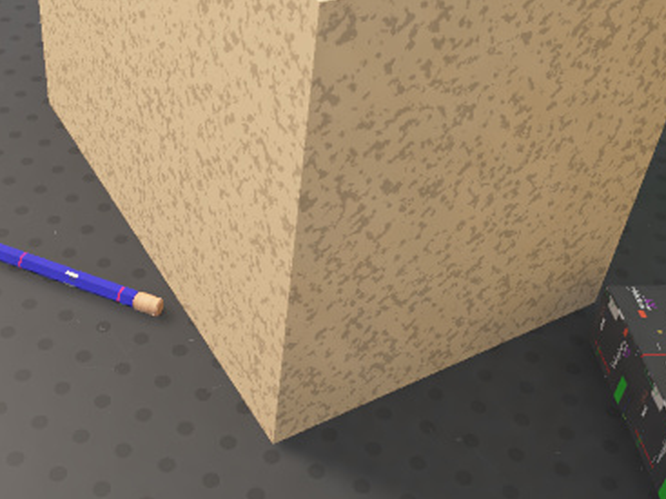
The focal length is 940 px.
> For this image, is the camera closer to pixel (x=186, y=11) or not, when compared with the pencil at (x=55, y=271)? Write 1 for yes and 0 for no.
1
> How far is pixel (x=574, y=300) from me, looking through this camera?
0.503 meters
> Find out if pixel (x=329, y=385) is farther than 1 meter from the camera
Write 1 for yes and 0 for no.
0
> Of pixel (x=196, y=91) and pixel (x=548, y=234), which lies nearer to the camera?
Pixel (x=196, y=91)
